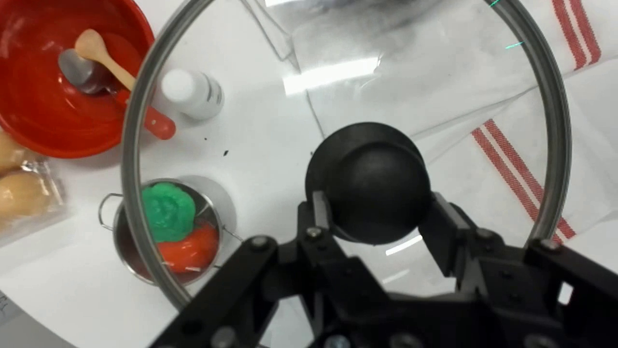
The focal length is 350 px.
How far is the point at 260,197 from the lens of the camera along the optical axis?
37.4cm

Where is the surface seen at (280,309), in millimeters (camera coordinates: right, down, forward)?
(-32, 145, 382)

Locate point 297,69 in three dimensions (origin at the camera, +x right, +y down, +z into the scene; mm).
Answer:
(-13, -108, 362)

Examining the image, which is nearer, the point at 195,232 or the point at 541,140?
the point at 195,232

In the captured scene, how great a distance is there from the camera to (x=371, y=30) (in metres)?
0.355

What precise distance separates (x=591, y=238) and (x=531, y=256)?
1.038 ft

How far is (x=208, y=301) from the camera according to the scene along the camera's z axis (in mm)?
92

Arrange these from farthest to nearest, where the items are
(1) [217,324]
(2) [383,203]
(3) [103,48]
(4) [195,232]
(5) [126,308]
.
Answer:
(5) [126,308]
(3) [103,48]
(4) [195,232]
(2) [383,203]
(1) [217,324]

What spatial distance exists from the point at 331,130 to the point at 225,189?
0.128m

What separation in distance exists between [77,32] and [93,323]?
312mm

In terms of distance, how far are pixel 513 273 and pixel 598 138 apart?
1.130ft

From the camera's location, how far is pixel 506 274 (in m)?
0.098

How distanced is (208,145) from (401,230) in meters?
0.268

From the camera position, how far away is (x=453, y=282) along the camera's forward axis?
369 millimetres

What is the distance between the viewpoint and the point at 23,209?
13.36 inches

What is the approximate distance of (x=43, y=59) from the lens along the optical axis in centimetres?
36.2

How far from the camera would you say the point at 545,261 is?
4.48 inches

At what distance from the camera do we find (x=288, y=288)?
0.385 feet

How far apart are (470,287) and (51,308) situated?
452mm

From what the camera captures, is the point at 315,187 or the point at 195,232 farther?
the point at 195,232

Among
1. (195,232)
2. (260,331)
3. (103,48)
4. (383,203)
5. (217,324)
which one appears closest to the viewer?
(217,324)

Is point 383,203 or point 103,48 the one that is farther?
point 103,48

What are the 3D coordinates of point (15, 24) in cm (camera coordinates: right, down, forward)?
(-28.3, -14.5, 34.1)
